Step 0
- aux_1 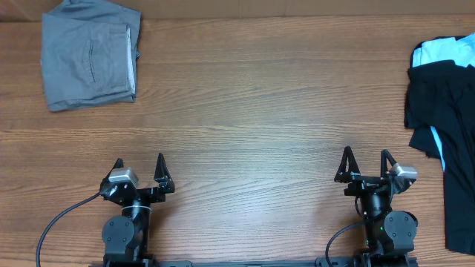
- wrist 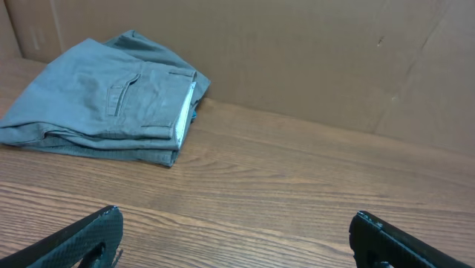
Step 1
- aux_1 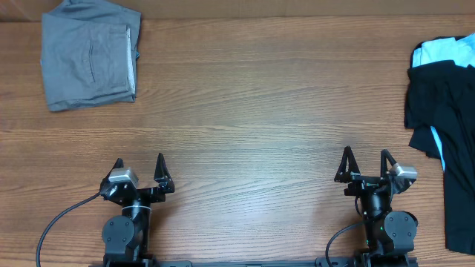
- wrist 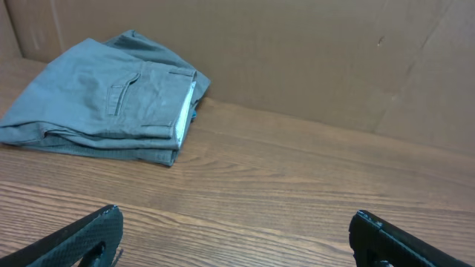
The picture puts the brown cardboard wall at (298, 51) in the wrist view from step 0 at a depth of 0.543 m.
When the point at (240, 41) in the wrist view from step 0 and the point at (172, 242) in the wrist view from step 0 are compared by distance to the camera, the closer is the point at (172, 242) in the wrist view from step 0.
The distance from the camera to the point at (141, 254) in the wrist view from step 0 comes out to 0.242 m.
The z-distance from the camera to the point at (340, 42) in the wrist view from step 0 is 0.527 m.
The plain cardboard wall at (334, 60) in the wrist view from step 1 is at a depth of 0.548 m.
